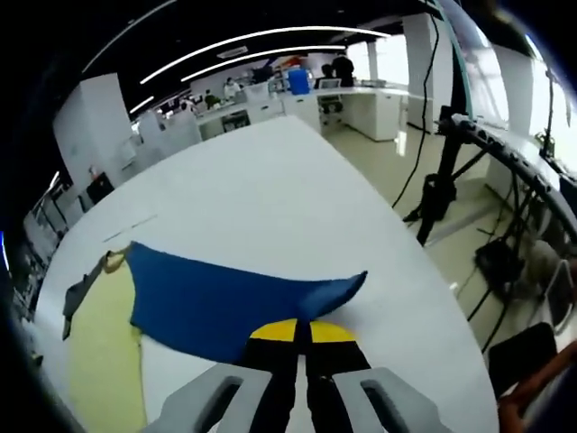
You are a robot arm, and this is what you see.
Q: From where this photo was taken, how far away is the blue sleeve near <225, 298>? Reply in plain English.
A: Depth: 0.200 meters.
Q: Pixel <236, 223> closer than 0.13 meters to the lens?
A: No
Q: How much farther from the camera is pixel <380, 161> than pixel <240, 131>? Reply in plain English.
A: Around 1.146 meters deeper.
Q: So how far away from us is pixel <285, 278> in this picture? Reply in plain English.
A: Roughly 0.217 meters.
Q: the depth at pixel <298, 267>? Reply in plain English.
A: Approximately 0.225 meters.
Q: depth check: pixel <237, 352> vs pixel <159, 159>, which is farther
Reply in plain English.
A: Pixel <159, 159>, it's more distant.
